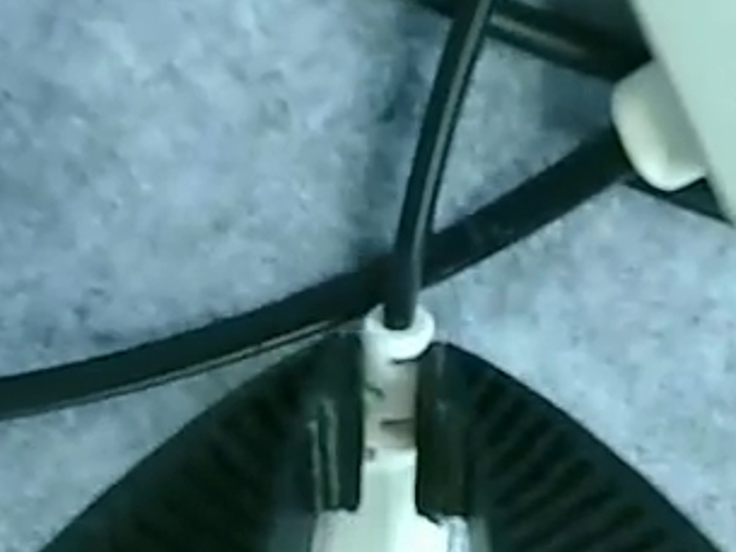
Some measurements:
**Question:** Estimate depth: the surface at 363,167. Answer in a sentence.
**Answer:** It's 11.8 cm away.

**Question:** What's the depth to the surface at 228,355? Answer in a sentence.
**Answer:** Its depth is about 13.1 cm.

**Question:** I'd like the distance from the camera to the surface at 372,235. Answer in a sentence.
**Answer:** It's 12.2 cm away.

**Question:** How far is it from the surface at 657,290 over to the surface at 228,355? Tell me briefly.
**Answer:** Around 5.0 cm.

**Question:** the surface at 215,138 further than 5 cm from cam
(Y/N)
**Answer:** Y

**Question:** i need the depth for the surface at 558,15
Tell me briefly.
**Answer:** Looks like 10.5 cm.

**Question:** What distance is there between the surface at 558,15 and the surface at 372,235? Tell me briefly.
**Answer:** 3.3 cm

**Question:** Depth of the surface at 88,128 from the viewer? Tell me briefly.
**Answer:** Looks like 12.0 cm.

